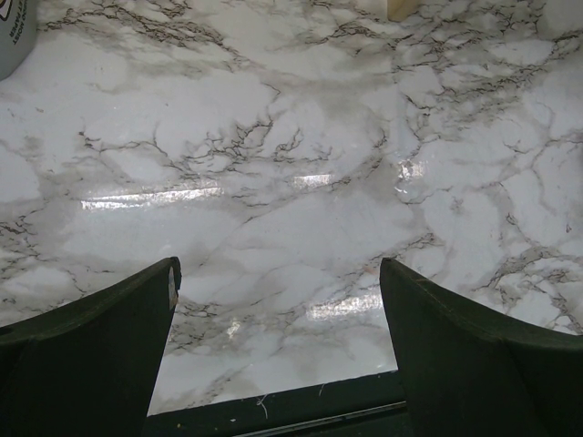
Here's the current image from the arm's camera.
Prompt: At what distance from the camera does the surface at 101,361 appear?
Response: 9 cm.

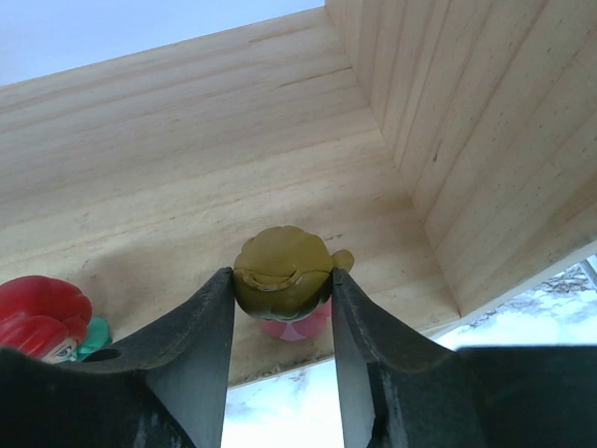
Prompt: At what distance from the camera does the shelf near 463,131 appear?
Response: 13 cm.

